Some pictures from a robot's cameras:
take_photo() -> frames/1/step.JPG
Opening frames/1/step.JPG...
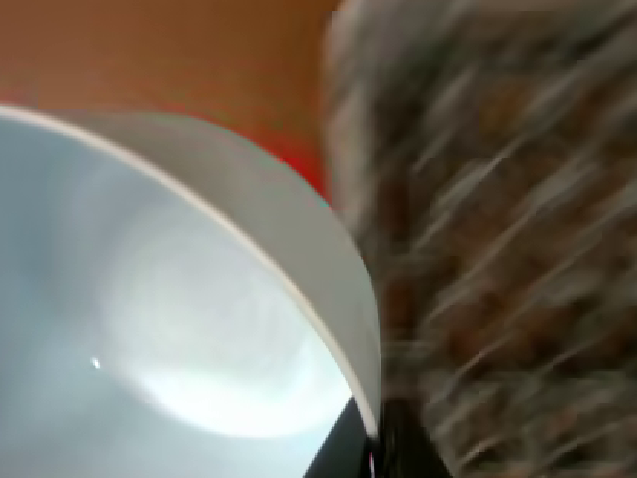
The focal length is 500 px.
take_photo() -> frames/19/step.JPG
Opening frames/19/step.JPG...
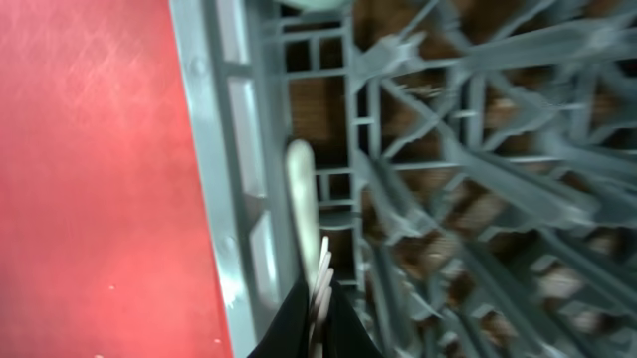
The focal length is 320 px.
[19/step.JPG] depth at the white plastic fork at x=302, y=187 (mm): 160
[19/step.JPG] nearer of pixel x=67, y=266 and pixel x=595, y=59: pixel x=595, y=59
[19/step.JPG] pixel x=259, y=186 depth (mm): 123
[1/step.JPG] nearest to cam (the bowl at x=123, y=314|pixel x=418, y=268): bowl at x=123, y=314
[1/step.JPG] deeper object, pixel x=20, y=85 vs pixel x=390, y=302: pixel x=20, y=85
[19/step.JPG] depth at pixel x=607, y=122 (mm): 162
